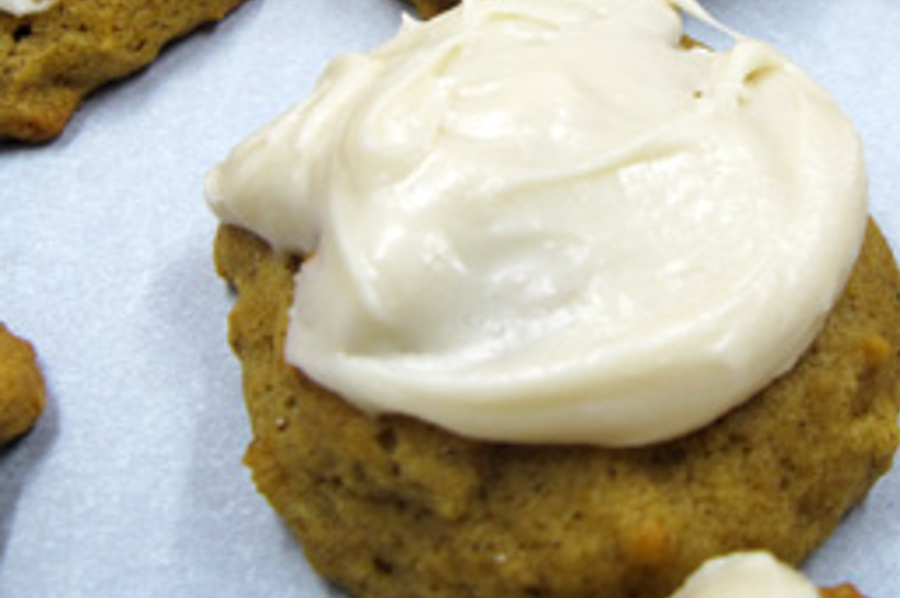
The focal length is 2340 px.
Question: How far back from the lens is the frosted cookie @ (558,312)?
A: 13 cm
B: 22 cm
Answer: B: 22 cm

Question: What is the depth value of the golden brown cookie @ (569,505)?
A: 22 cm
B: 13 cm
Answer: A: 22 cm

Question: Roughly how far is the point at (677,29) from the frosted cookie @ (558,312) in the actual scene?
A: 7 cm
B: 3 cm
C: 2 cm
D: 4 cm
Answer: D: 4 cm

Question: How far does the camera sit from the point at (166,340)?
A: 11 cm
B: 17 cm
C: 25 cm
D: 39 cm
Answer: C: 25 cm

